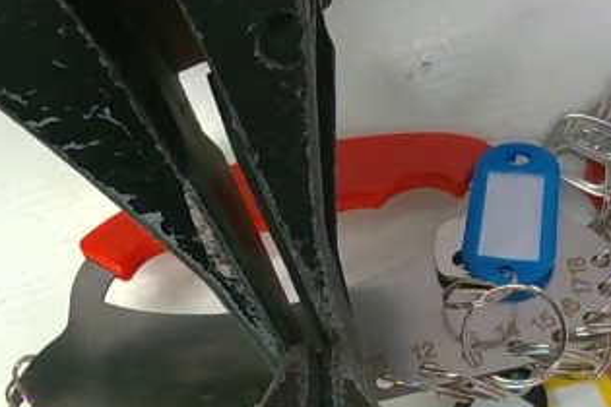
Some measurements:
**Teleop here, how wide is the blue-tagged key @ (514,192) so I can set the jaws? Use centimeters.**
2.1 cm.

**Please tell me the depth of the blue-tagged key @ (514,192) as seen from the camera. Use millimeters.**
184 mm.

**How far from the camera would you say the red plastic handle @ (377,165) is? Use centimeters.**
20.7 cm.

